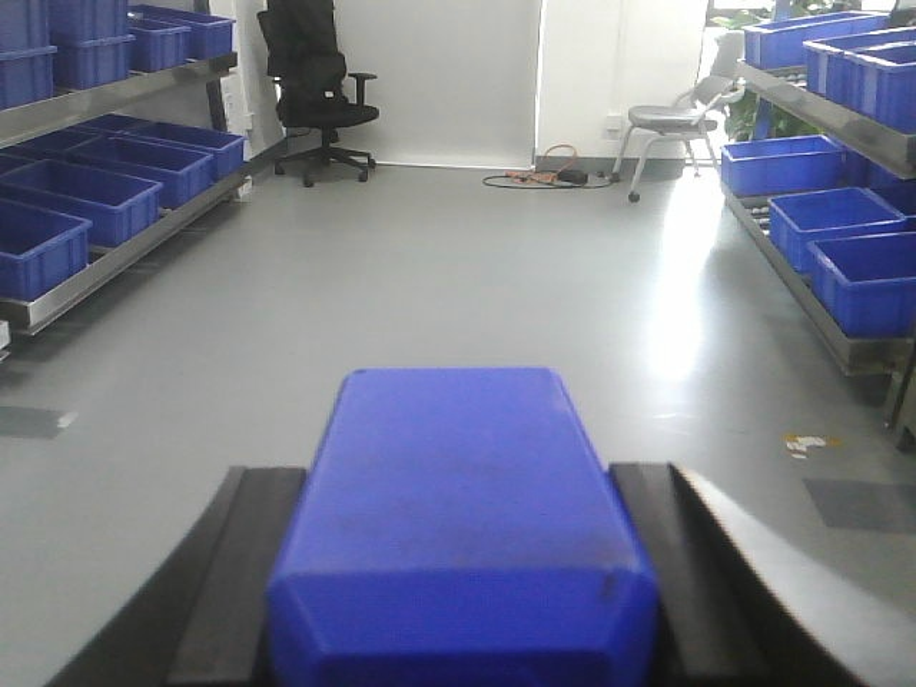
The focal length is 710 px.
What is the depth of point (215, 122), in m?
3.71
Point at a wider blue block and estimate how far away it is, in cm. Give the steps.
Position in the image: (463, 550)
Edge pixels: (289, 527), (631, 527)
Size in pixels = 631 − 289 = 342 px
Actual size ≈ 4.1 cm
Depth = focal length × actual size ÷ size in pixels = 710 × 4.1 ÷ 342 = 8.5 cm
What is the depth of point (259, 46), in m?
4.11
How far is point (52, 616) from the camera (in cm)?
131.9
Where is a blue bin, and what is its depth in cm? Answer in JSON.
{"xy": [43, 242], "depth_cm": 218.8}
